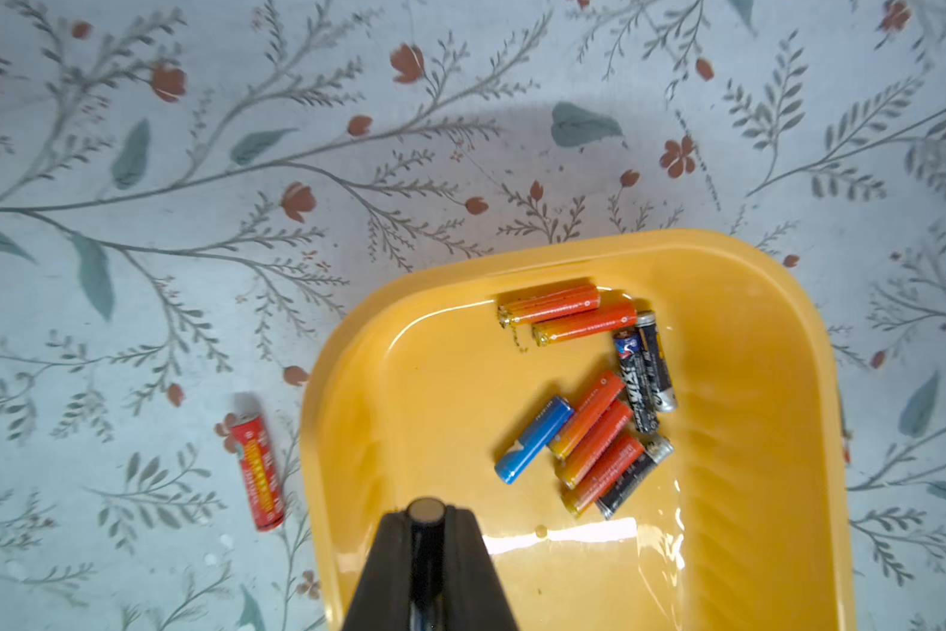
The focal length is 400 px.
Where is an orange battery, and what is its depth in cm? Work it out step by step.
Location: (606, 388)
Endpoints: (554, 453), (617, 376)
Apparent span = sqrt((617 - 554)**2 + (453 - 376)**2) = 99 px
Physical span ~ 4.3 cm
Depth = focal length * physical span / apparent span = 400 * 4.3 / 99 = 17.4 cm
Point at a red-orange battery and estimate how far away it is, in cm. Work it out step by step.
Location: (267, 506)
Endpoints: (245, 416), (274, 528)
Apparent span = sqrt((274 - 245)**2 + (528 - 416)**2) = 116 px
Physical span ~ 5.0 cm
Depth = focal length * physical span / apparent span = 400 * 5.0 / 116 = 17.2 cm
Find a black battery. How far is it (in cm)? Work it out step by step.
Location: (627, 341)
Endpoints: (625, 328), (648, 433)
Apparent span = sqrt((648 - 625)**2 + (433 - 328)**2) = 107 px
Physical span ~ 4.5 cm
Depth = focal length * physical span / apparent span = 400 * 4.5 / 107 = 16.8 cm
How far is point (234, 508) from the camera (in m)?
0.193
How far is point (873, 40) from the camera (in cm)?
17.2
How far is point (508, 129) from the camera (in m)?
0.177
